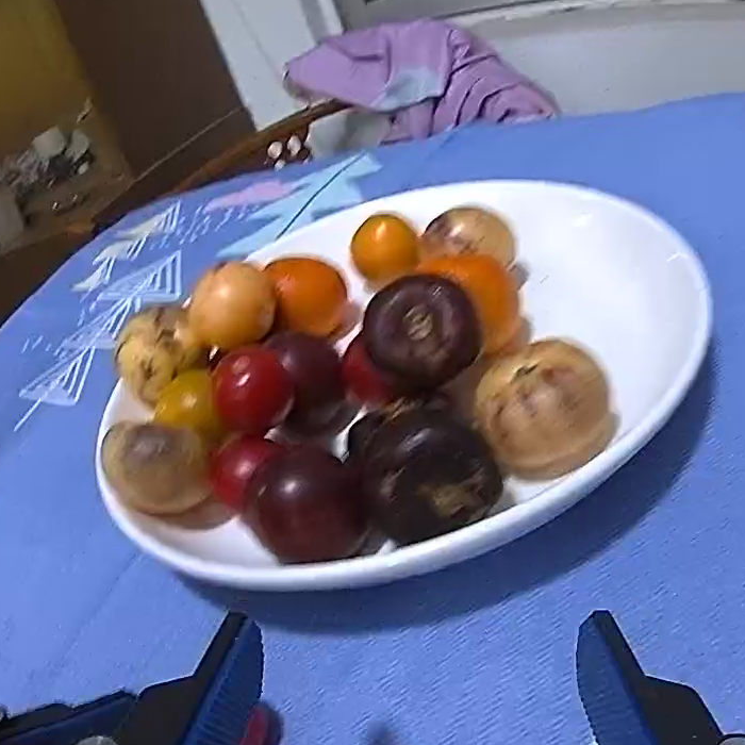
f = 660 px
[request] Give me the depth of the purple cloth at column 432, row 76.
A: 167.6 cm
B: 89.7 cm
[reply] B
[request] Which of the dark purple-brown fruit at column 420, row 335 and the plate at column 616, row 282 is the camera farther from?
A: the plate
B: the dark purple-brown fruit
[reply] A
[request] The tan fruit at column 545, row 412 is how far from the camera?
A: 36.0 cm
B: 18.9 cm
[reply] B
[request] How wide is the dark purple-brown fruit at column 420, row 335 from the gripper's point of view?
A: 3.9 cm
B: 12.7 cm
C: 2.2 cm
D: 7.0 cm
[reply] A
